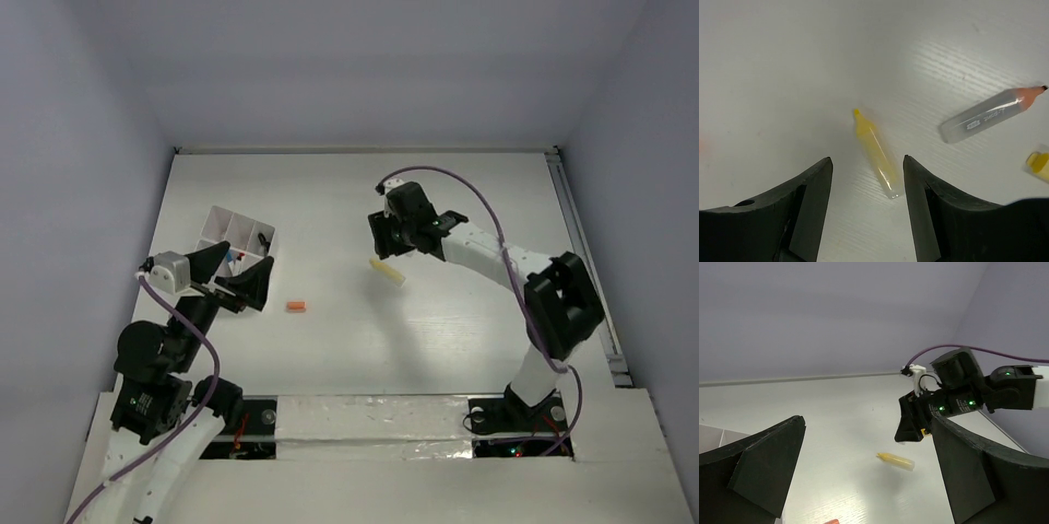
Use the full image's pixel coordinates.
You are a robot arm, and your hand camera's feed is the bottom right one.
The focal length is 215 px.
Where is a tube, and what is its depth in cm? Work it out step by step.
Pixel: (896, 462)
Edges: (877, 454), (914, 467)
Size in pixels = √((914 − 877)² + (467 − 454)²) = 39 px
Physical size ≈ 10.6 cm
Depth = focal length × physical size ÷ size in pixels = 215 × 10.6 ÷ 39 = 58.4 cm
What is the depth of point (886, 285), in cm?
72.2
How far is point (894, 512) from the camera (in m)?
0.461
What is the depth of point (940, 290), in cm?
84.0
